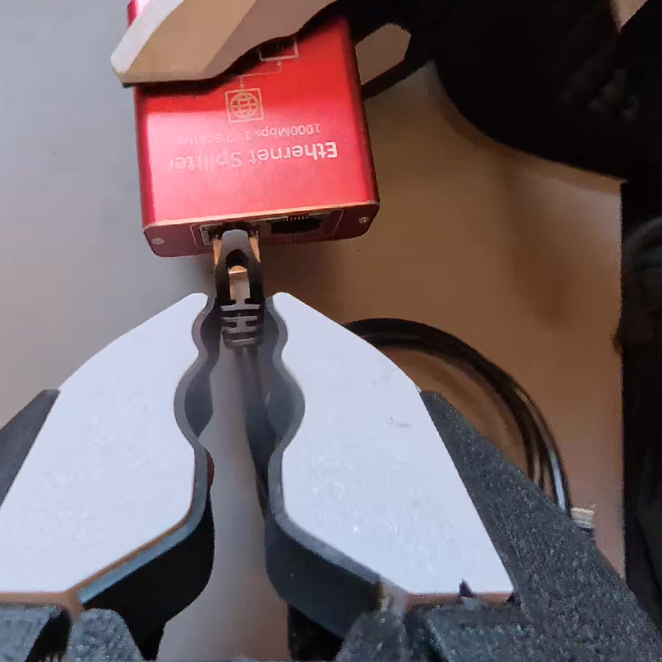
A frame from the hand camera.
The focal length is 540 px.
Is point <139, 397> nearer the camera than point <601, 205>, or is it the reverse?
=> point <139, 397>
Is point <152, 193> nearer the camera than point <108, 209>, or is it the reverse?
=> point <152, 193>
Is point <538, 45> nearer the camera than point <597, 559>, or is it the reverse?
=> point <597, 559>
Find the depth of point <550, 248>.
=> 290 millimeters
